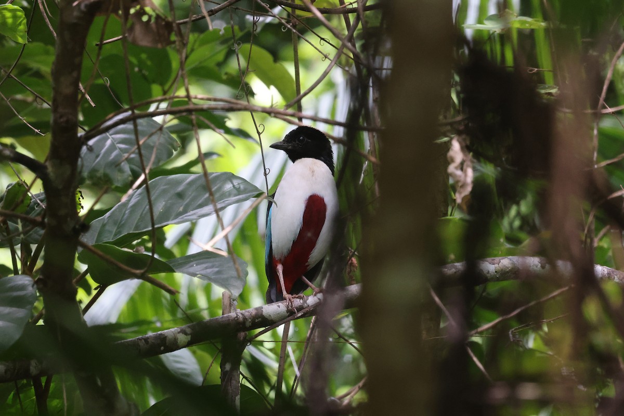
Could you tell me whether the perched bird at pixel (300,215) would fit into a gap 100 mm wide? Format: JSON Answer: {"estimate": true}
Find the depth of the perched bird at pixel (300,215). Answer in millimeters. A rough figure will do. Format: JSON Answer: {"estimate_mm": 833}
